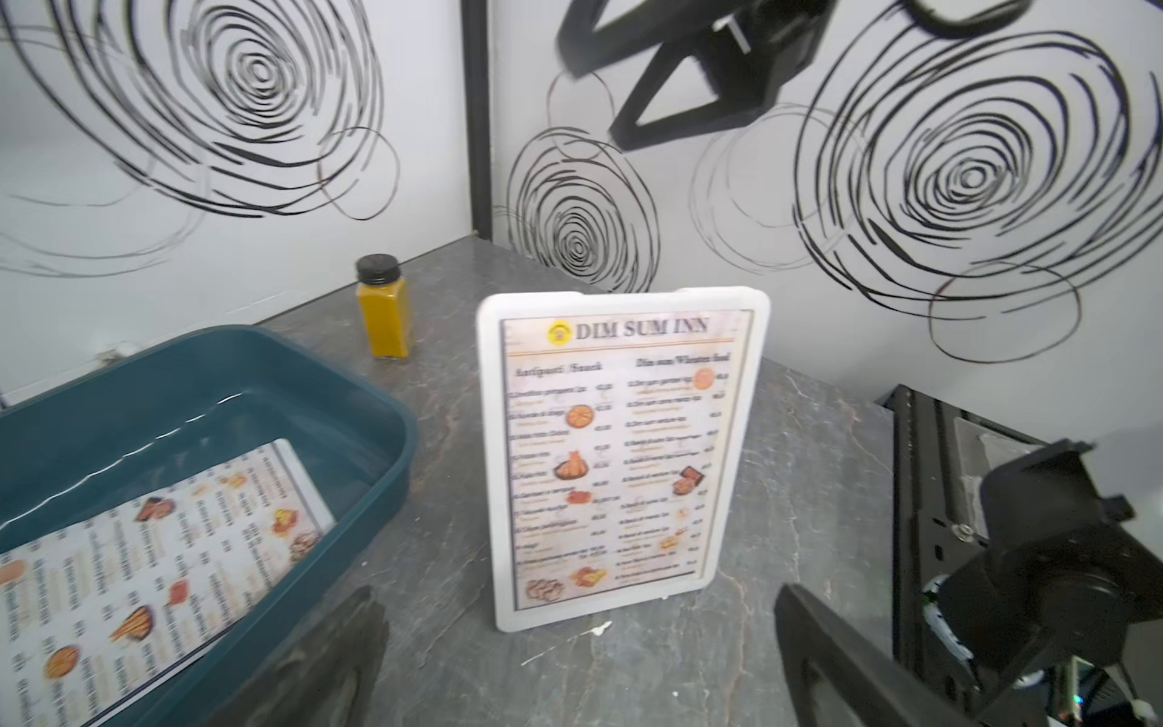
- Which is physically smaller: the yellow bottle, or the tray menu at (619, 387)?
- the yellow bottle
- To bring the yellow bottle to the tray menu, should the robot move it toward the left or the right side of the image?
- right
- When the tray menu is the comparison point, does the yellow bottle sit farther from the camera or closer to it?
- farther
